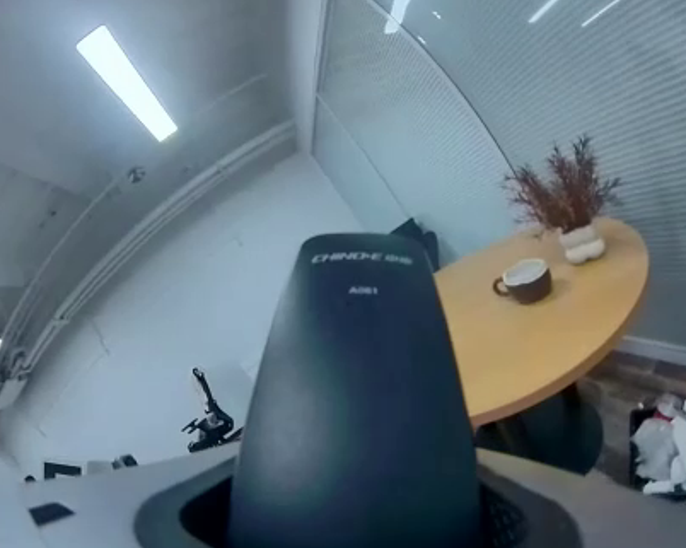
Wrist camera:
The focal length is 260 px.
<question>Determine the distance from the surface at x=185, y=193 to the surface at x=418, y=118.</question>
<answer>Around 257 centimetres</answer>
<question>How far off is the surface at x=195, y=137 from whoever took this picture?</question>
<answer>Around 261 centimetres</answer>
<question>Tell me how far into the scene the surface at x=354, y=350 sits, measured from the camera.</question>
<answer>Around 7 centimetres</answer>
